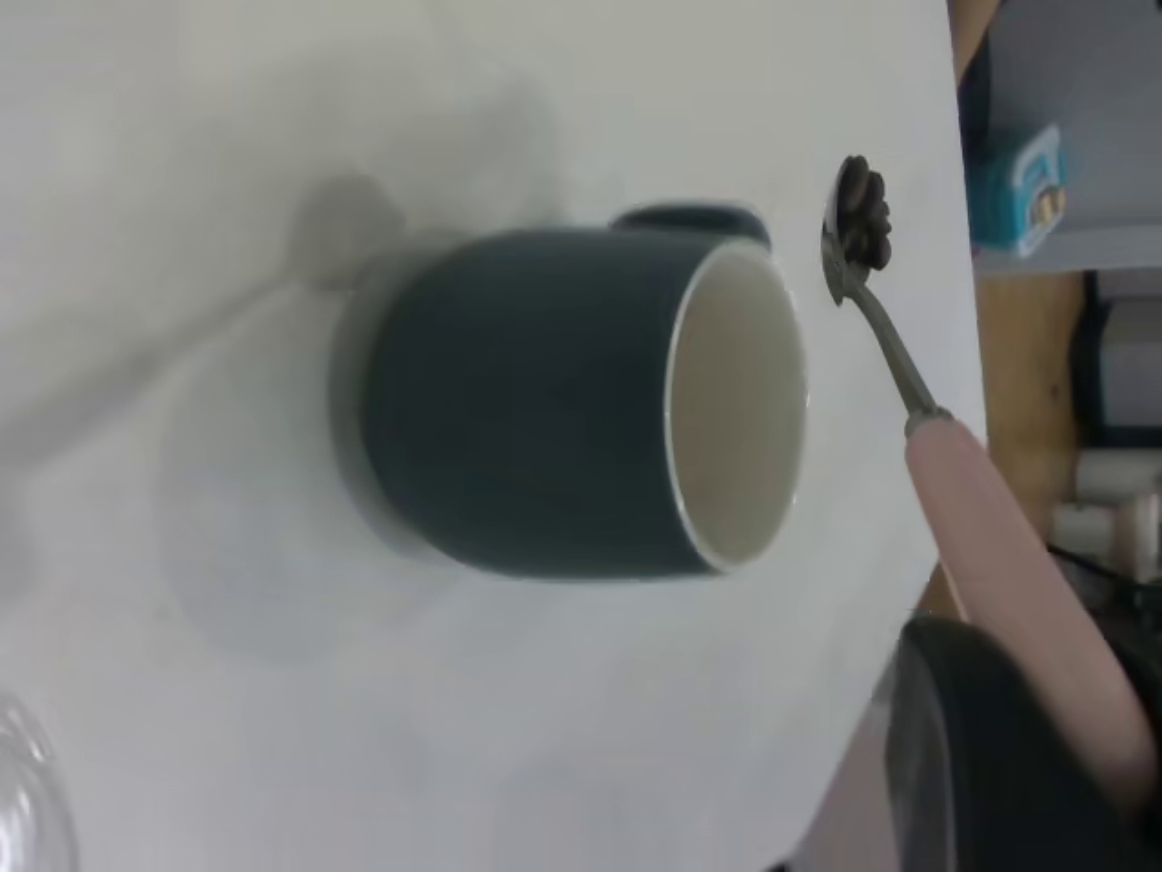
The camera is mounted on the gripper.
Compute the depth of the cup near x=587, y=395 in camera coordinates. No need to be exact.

0.24 m

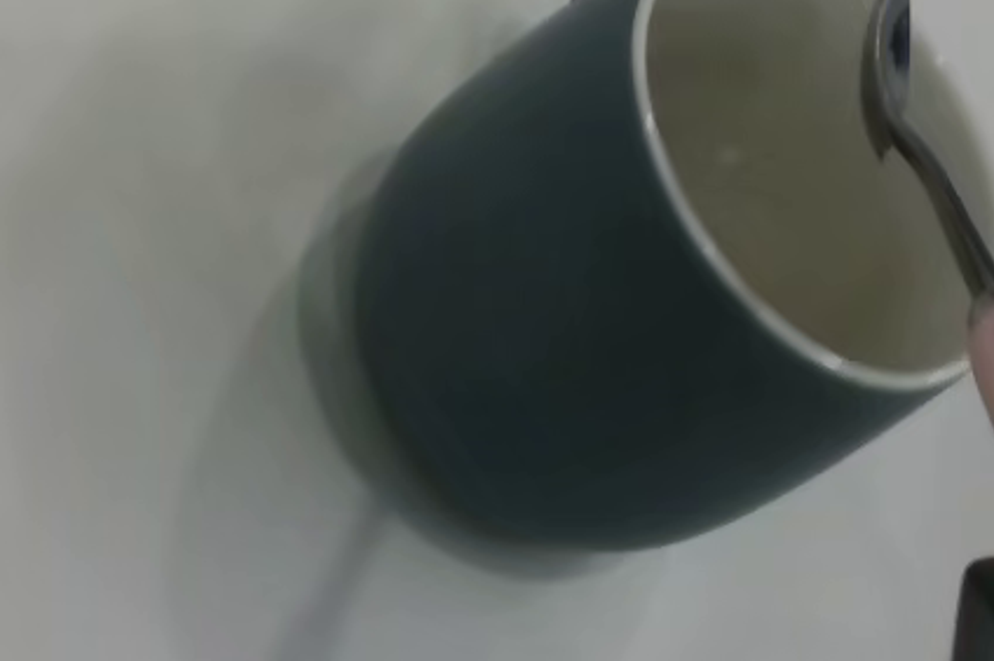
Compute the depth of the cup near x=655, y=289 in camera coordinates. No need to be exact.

0.20 m

